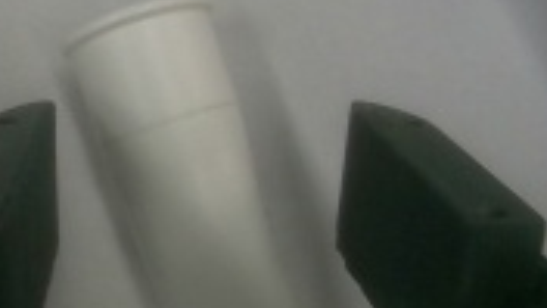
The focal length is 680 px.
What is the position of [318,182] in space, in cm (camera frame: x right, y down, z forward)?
(0.8, 0.5, 12.9)

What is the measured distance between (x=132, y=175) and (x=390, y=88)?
0.177 feet

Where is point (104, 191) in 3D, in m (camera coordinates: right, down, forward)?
(-0.031, 0.007, 0.123)

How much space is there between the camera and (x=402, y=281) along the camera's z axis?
8.8 cm

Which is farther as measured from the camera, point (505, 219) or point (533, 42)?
point (533, 42)

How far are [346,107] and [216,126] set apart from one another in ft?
0.114

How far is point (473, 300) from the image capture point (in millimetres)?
76

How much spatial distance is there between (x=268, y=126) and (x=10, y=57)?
51mm

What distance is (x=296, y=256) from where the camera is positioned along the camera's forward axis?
128 mm

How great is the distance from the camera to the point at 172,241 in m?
0.104

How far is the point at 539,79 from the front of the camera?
0.137 meters

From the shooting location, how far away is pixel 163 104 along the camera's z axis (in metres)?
0.101

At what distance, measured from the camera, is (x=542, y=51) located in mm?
137

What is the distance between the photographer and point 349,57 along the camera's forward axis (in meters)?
0.131

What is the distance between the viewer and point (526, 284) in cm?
7.6

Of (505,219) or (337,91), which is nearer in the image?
(505,219)

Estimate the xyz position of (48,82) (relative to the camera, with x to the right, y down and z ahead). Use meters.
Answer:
(-0.042, -0.013, 0.122)

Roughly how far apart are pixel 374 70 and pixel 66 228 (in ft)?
0.212
